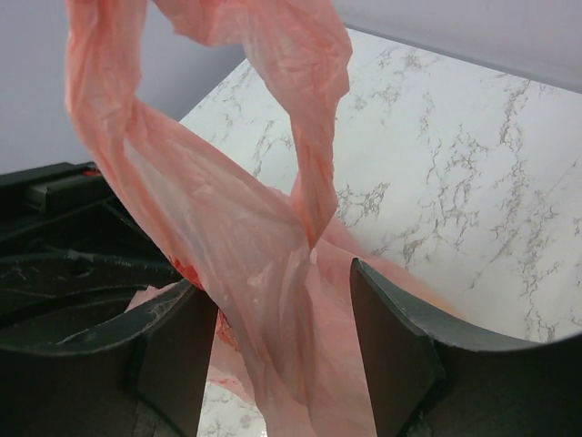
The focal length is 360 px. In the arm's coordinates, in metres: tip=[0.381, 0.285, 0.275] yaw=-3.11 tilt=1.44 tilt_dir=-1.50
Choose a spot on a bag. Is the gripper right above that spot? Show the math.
Bag: pixel (269, 254)
Where the gripper would land: (284, 268)
Gap right in the picture ≈ 0.007 m (measured in the arm's xy plane; from this camera angle, the point appears left of the landing spot)
Gap up in the picture ≈ -0.008 m (measured in the arm's xy plane; from this camera angle, the point appears above the landing spot)
Picture right, in the arm's axes = (cos(yaw), sin(yaw)) = (cos(-3.11), sin(-3.11)) = (-1.000, -0.032)
Picture up, in the arm's axes = (-sin(yaw), cos(yaw)) = (0.032, -1.000)
Move = gap right * picture right + gap up * picture up = 0.007 * (-1.000, -0.032) + (-0.008) * (0.032, -1.000) = (-0.007, 0.008) m
Goal = tip + move = (0.381, 0.285) + (-0.007, 0.008) = (0.374, 0.293) m
Distance to move = sqrt((-0.007)^2 + 0.008^2) = 0.011 m
Lined up (within 0.02 m)? 0.011 < 0.02, so yes
